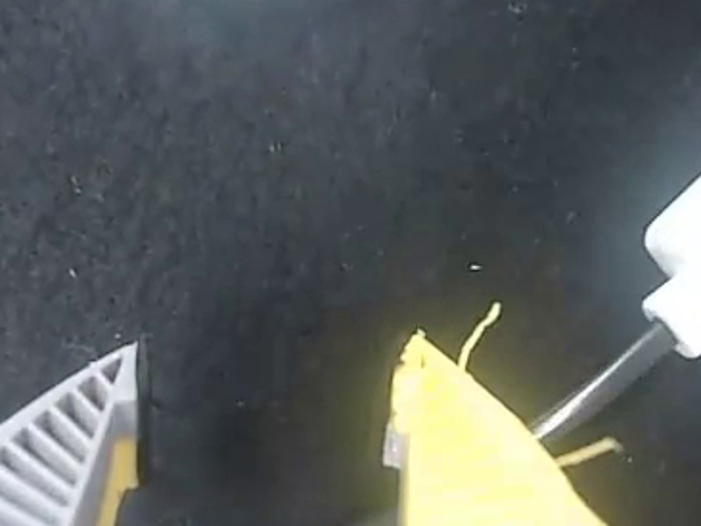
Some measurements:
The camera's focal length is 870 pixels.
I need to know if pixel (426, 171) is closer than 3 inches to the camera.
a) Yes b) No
b) No
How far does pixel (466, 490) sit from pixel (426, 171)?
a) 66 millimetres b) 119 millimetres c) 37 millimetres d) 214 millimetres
a) 66 millimetres
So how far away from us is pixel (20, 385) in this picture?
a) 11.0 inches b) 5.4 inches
b) 5.4 inches
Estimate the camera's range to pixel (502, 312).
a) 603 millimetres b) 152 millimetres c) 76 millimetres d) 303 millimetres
b) 152 millimetres
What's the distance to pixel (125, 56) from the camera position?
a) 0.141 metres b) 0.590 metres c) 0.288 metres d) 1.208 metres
a) 0.141 metres
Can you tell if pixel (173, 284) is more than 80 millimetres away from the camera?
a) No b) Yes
b) Yes
